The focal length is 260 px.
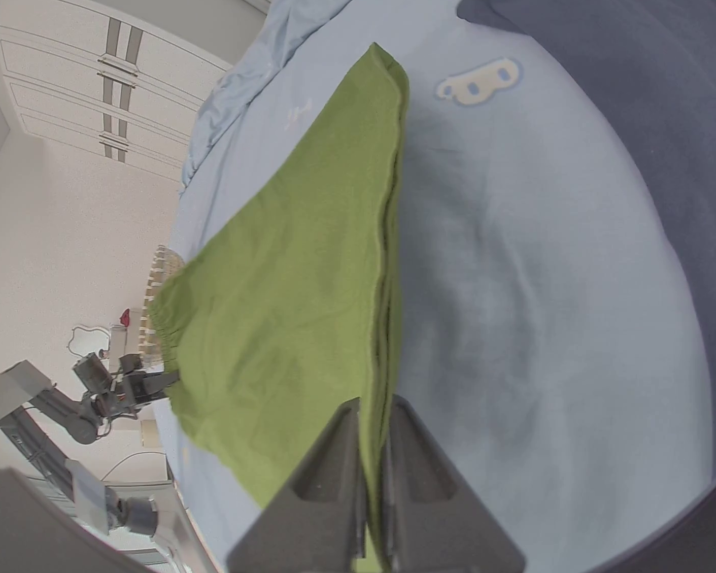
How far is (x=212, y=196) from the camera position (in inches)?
19.71

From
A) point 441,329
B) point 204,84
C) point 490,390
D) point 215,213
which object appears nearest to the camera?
point 490,390

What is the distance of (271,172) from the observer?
0.946 ft

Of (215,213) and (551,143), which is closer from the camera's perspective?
(551,143)

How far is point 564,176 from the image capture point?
84 mm

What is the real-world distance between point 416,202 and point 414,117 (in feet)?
0.21

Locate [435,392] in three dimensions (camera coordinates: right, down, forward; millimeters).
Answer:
(35, 49, 113)

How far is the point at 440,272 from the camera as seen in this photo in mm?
121

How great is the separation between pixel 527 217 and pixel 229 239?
0.862 ft

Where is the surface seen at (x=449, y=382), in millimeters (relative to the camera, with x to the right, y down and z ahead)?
(40, 43, 109)

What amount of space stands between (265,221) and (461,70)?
0.599ft

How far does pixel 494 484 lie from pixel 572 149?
14.3 centimetres

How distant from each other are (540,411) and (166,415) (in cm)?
78.3

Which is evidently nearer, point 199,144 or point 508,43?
point 508,43

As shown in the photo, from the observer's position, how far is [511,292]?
0.318 feet

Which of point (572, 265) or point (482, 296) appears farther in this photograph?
point (482, 296)

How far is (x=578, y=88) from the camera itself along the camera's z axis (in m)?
0.08

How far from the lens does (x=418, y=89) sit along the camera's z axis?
0.15 metres

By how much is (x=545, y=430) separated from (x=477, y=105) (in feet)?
0.52

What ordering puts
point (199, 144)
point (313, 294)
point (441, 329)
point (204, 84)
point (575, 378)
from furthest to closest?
point (204, 84) → point (199, 144) → point (313, 294) → point (441, 329) → point (575, 378)

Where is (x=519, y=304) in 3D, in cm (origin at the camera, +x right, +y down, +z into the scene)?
(6.4, 0.8, 9.4)

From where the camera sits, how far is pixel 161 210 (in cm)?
213.3

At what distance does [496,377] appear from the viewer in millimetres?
96
